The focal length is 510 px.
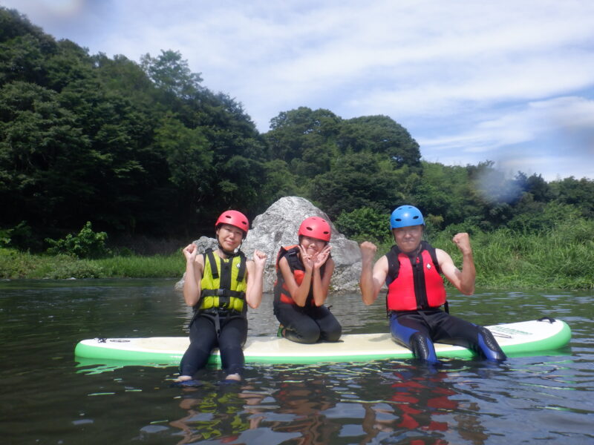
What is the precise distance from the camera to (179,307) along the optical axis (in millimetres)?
9219

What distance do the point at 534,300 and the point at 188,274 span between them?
7.52 metres

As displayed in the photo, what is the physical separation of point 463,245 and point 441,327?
34.6 inches

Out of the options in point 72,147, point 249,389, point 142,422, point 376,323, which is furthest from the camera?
point 72,147

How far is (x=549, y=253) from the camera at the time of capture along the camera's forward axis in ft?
41.5

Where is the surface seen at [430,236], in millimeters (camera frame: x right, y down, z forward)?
(6744, 733, 25688)

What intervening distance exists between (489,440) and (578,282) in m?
10.5

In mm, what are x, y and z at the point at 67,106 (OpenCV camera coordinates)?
(-12098, -6137, 26812)

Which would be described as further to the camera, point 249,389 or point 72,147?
point 72,147

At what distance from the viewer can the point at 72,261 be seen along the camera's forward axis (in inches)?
856

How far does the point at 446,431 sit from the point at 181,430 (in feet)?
4.54

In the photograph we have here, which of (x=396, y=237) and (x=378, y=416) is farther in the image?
(x=396, y=237)

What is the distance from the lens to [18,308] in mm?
8773

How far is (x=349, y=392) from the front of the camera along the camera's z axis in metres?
3.35

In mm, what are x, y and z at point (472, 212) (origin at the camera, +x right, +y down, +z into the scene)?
(11566, -660, 33438)

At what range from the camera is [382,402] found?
123 inches

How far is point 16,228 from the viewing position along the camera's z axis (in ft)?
80.9

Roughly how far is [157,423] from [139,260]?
19.6 meters

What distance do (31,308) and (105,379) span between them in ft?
19.2

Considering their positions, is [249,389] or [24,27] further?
[24,27]

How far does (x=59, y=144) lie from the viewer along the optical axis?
81.6ft

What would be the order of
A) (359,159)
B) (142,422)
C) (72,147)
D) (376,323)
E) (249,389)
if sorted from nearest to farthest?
(142,422)
(249,389)
(376,323)
(72,147)
(359,159)

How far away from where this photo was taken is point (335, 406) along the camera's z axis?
10.1 ft
